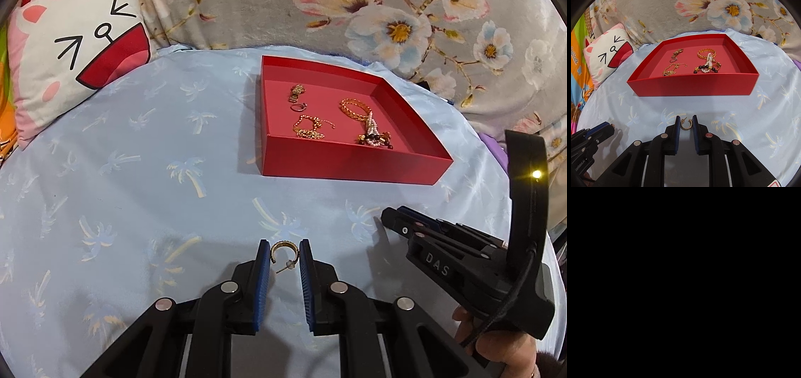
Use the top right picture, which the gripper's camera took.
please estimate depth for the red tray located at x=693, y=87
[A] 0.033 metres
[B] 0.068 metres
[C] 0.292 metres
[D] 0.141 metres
[D] 0.141 metres

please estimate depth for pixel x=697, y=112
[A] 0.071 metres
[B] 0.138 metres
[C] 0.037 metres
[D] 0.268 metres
[B] 0.138 metres

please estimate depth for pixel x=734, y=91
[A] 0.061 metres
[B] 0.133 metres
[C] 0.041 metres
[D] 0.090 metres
[B] 0.133 metres

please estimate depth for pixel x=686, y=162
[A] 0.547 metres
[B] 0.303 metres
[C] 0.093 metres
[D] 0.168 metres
[C] 0.093 metres

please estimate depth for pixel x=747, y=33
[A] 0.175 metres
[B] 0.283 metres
[B] 0.283 metres

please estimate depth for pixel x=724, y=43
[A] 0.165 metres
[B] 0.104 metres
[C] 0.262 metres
[C] 0.262 metres

